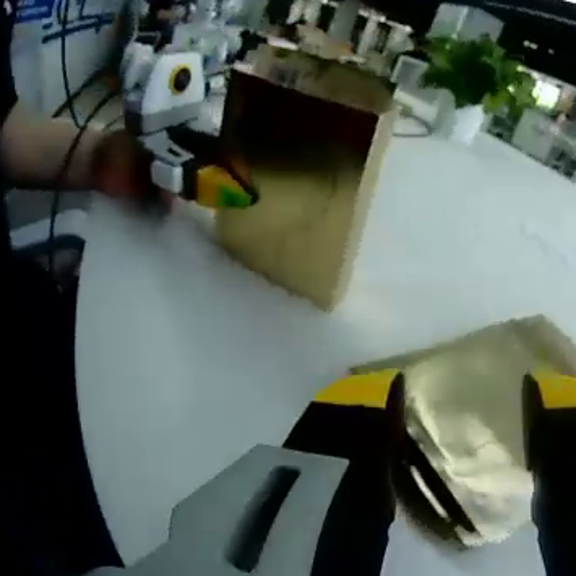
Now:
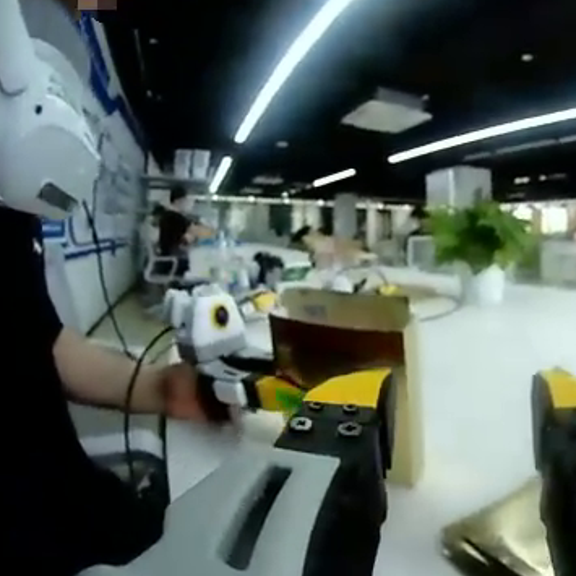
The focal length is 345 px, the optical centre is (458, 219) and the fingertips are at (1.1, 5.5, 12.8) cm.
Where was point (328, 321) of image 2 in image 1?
[296, 86]
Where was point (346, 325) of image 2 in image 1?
[315, 93]
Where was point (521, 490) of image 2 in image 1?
[447, 350]
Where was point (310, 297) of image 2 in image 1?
[285, 59]
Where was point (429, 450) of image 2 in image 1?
[356, 277]
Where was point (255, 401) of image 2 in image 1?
[191, 191]
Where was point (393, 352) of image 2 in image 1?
[357, 146]
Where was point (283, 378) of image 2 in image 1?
[225, 169]
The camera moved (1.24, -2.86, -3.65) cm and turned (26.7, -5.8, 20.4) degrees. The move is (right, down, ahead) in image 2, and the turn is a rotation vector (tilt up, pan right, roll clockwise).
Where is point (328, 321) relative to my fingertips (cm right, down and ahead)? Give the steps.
Match in image 1: (296, 86)
Lens distortion: too large to triangulate
Estimated depth ≈ 25.0 cm
Right of the camera ≈ -10.2 cm
Down from the camera ≈ 8.0 cm
Offset = (right, down, depth) - fingertips = (-10.2, 8.0, 25.0) - (1.1, 5.5, 12.8) = (-11.3, 2.5, 12.2) cm
Between the fingers? no
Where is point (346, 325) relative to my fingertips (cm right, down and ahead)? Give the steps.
Match in image 1: (315, 93)
Lens distortion: too large to triangulate
Estimated depth ≈ 24.6 cm
Right of the camera ≈ -8.6 cm
Down from the camera ≈ 8.1 cm
Offset = (right, down, depth) - fingertips = (-8.6, 8.1, 24.6) - (1.1, 5.5, 12.8) = (-9.7, 2.6, 11.8) cm
Between the fingers? no
